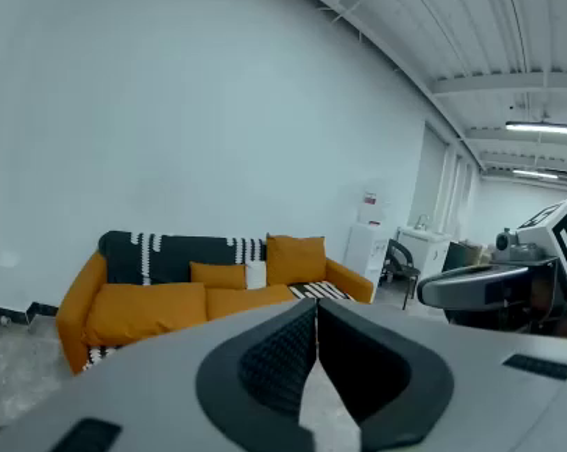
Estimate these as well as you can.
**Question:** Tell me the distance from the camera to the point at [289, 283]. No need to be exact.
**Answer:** 153 centimeters

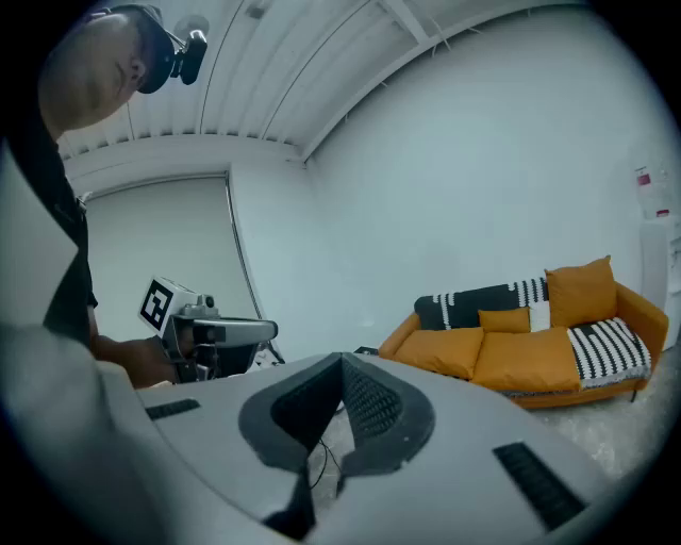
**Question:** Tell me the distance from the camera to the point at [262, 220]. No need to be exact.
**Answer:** 148 centimeters

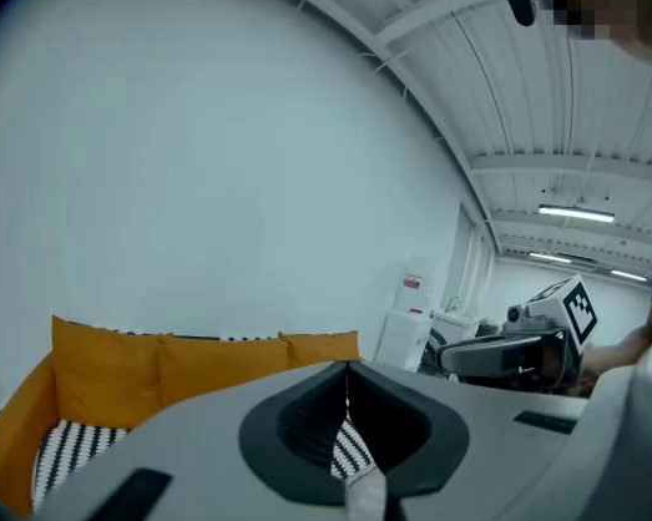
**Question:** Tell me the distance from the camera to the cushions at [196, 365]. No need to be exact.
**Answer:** 56 centimeters

